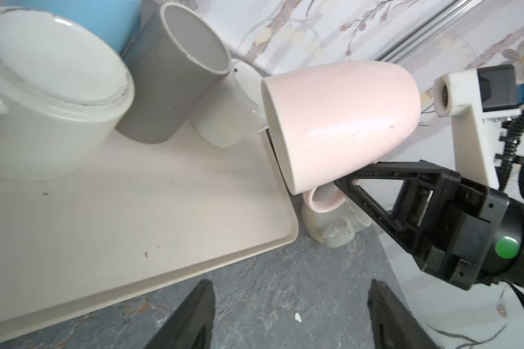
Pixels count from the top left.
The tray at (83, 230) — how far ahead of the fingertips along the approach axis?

Approx. 0.085 meters.

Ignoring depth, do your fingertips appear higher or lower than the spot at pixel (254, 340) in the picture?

Higher.

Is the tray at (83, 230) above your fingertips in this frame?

Yes.

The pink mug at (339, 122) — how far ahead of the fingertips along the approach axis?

Approx. 0.080 meters.

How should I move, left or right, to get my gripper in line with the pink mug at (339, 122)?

Right.

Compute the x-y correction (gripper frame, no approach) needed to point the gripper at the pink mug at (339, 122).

Right 0.029 meters, up 0.033 meters.

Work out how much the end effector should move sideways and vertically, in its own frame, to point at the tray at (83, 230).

Left 0.159 meters, down 0.050 meters.

